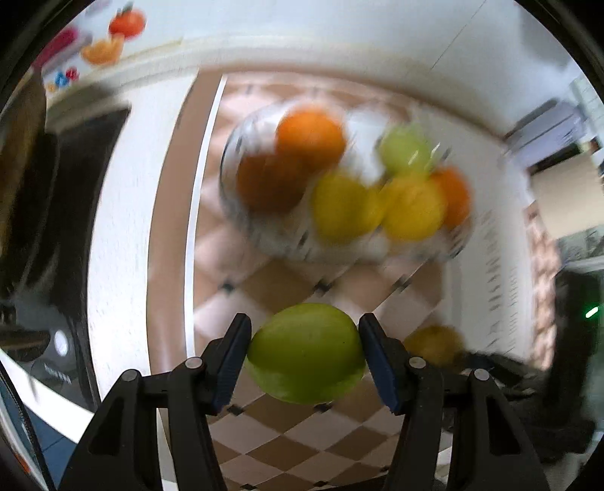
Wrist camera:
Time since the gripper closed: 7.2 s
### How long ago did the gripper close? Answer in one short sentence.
The gripper closed 7.2 s ago.

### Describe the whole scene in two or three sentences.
A black two-fingered gripper holds a round green fruit above a brown and white checkered surface. Behind it is a plate of orange, yellow and green fruit. A dark appliance or panel sits on the left, and various items are cluttered on the right.

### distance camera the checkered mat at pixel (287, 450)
17.3 centimetres

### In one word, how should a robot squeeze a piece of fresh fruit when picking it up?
Gently

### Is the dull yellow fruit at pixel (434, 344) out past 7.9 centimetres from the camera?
yep

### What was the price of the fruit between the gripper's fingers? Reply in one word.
Unknown

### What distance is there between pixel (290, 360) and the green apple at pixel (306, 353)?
0.7 centimetres

